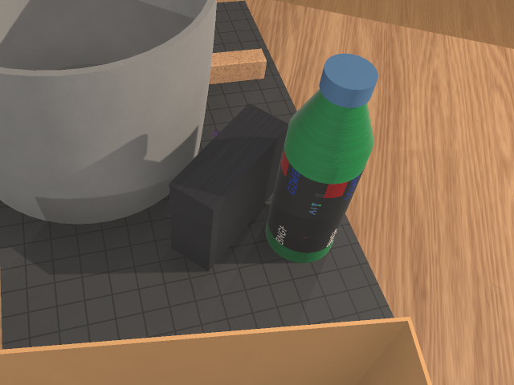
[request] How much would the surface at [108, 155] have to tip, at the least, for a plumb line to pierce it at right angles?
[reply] 87 deg
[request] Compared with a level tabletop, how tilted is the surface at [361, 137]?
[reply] 67 deg
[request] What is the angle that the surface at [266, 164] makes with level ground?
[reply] 90 deg
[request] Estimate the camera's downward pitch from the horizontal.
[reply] 52 deg
